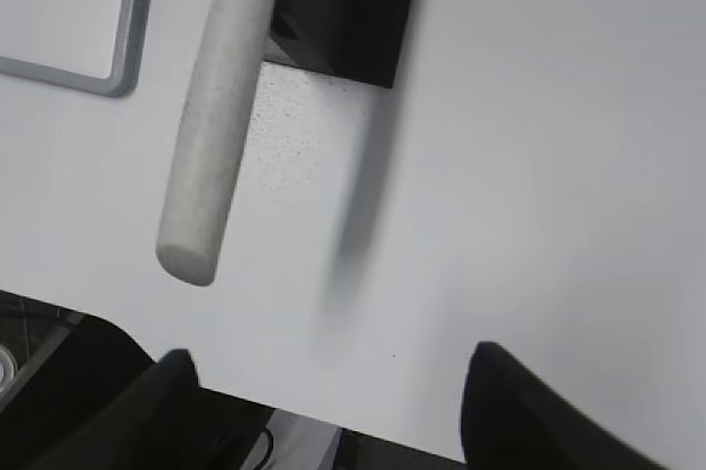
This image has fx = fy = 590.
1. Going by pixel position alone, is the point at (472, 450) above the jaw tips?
no
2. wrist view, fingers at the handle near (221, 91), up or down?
up
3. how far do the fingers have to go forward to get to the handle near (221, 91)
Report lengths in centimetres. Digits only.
8.0
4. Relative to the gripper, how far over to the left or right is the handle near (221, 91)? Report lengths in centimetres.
left by 3.1
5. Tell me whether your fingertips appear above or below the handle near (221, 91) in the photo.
below
